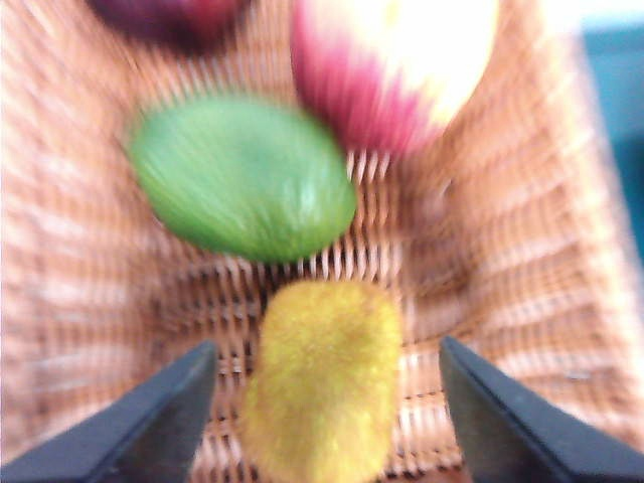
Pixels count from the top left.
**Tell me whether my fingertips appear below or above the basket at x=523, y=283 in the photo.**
Below.

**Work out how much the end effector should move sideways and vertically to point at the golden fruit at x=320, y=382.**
4mm to the left, 19mm down.

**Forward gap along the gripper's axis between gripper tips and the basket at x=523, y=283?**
51mm.

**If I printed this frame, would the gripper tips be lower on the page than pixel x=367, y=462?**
No.

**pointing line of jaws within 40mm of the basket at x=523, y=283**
No.

